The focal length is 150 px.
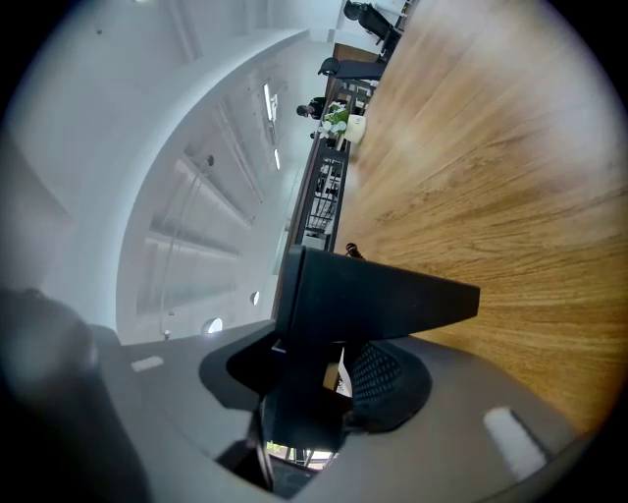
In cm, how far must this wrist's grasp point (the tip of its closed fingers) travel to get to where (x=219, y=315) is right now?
595.1

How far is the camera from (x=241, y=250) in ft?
17.437

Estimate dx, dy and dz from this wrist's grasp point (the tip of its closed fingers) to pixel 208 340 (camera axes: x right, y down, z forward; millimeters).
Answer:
(-44, -10, -52)

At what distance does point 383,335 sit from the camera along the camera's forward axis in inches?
2.67

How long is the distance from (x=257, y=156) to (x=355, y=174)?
5.376 meters

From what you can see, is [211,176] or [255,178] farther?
[255,178]

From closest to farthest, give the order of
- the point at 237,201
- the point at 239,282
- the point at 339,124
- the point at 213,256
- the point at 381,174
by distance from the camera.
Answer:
the point at 381,174
the point at 339,124
the point at 213,256
the point at 237,201
the point at 239,282

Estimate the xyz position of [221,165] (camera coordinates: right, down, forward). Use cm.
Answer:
(-237.0, -212.5, 305.9)

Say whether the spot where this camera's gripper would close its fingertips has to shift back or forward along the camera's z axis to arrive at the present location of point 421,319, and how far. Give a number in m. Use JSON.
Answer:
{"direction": "back", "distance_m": 0.035}

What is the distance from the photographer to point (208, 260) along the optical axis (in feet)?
12.218

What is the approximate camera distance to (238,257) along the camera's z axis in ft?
17.242

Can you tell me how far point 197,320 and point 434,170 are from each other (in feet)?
17.358

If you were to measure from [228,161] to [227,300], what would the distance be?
4504 mm

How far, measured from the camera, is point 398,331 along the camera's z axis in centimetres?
6.9

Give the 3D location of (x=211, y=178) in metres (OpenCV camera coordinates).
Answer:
(-2.491, -1.719, 2.915)

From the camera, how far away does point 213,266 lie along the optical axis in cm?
402.6

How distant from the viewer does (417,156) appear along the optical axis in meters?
0.190

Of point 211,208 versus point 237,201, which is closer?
point 211,208

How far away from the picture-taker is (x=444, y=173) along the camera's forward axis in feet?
0.442

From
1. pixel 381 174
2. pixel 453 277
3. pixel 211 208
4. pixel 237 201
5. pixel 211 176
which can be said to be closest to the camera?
pixel 453 277

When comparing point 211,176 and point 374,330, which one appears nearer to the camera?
point 374,330

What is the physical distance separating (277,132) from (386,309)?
6.034 metres

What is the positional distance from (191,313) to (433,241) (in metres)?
4.894

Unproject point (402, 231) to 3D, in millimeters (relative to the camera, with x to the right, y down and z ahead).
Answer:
(136, -30, 212)

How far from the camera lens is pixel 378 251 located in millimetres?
279

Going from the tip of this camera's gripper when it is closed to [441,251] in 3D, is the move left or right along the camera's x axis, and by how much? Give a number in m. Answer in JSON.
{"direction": "right", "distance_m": 0.143}

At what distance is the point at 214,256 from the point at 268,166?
12.556 ft
